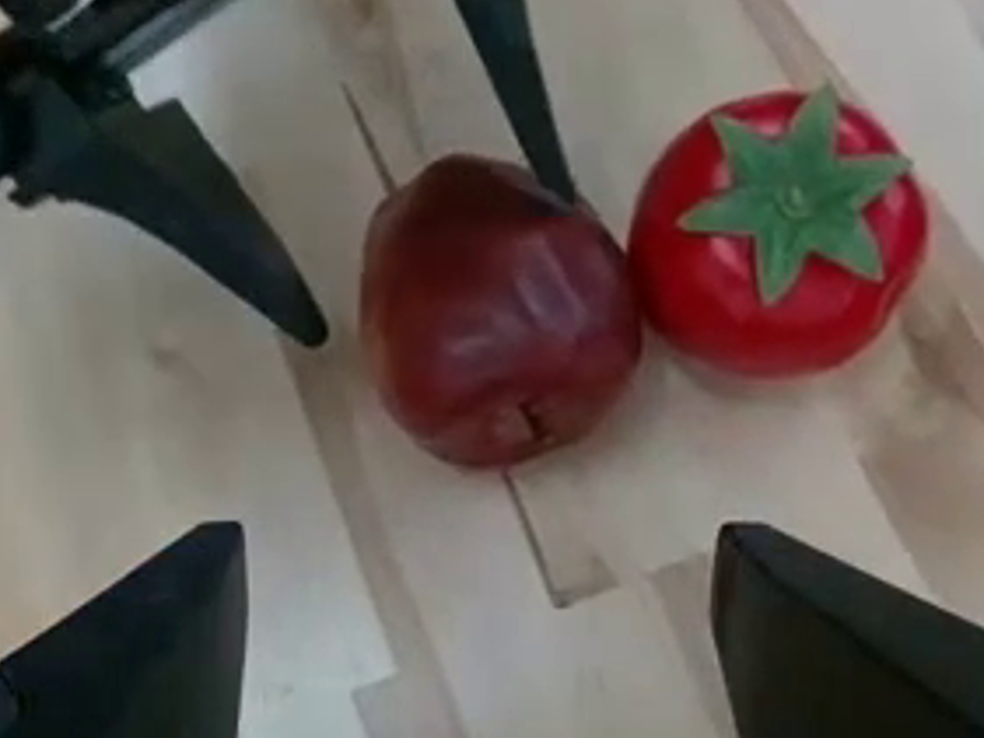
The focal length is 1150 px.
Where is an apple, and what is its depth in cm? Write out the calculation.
Location: (495, 278)
Opposite edges: (456, 155), (532, 457)
Span in pixels = √((532 - 456)² + (457 - 155)²) = 311 px
Real span ≈ 7.6 cm
Depth = focal length · real span / span in pixels = 1150 · 7.6 / 311 = 28.1 cm
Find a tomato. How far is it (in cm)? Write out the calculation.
Location: (782, 204)
Opposite edges: (672, 341), (882, 130)
Span in pixels = √((882 - 672)² + (341 - 130)²) = 298 px
Real span ≈ 6.7 cm
Depth = focal length · real span / span in pixels = 1150 · 6.7 / 298 = 25.9 cm
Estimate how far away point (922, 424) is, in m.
0.296
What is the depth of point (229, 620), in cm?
9.5
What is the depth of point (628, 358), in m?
0.262
